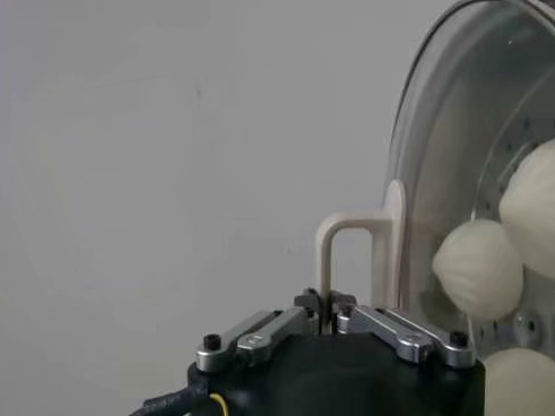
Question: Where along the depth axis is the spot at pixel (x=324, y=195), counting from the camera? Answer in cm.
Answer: It's 54.5 cm away.

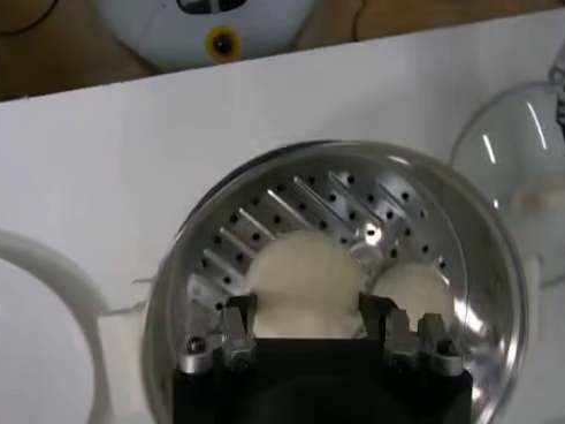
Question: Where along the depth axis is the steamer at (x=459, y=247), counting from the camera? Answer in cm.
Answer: It's 34.4 cm away.

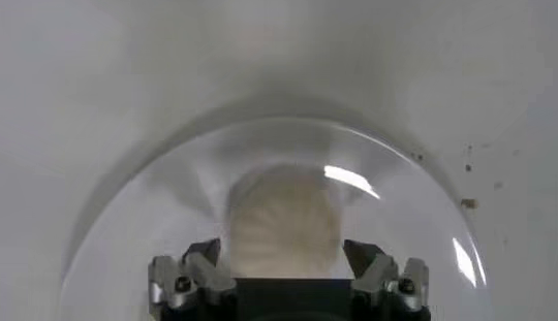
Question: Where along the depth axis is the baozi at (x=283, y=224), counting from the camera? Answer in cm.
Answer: It's 24.6 cm away.

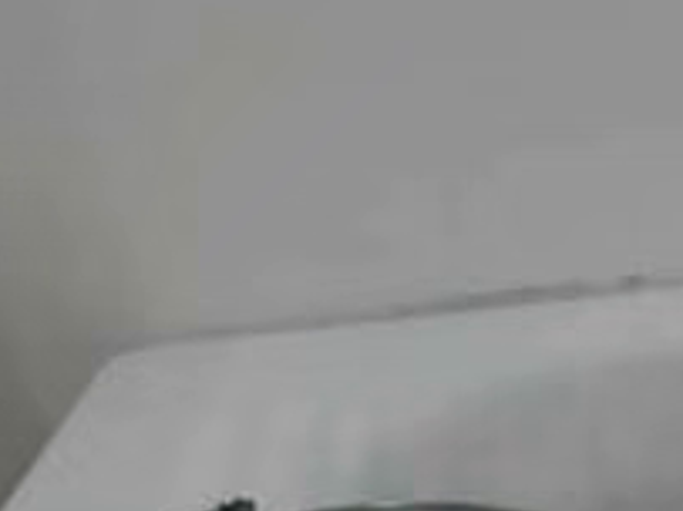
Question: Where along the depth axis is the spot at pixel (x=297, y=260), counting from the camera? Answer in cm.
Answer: It's 67.4 cm away.

